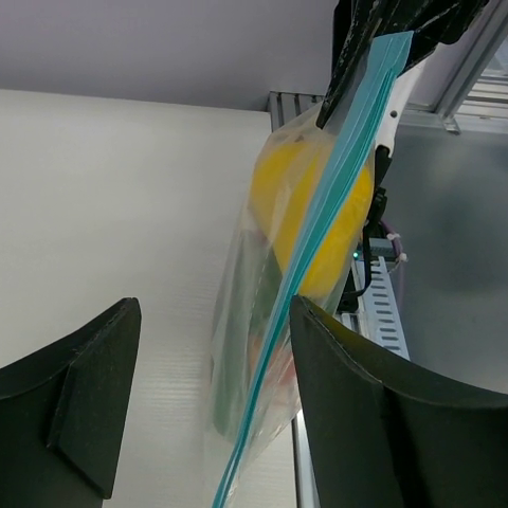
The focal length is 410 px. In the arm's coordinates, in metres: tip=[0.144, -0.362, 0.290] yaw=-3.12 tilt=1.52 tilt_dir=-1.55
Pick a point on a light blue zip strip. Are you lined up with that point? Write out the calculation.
Light blue zip strip: pixel (389, 50)
Going straight down, the gripper lands at: (200, 462)
Error right in the picture ~ 0.062 m
Error up in the picture ~ 0.076 m
Picture right, in the arm's axes = (cos(yaw), sin(yaw)) = (cos(-3.12), sin(-3.12)) = (-1.000, -0.022)
Picture up, in the arm's axes = (-sin(yaw), cos(yaw)) = (0.022, -1.000)
Move = error right * picture right + error up * picture up = 0.062 * (-1.000, -0.022) + 0.076 * (0.022, -1.000) = (-0.060, -0.077) m
Goal = tip + move = (0.144, -0.362) + (-0.060, -0.077) = (0.084, -0.439) m
Length of the move = sqrt((-0.060)**2 + (-0.077)**2) = 0.098 m
Lined up (within 0.02 m)? 0.098 >= 0.02, so no
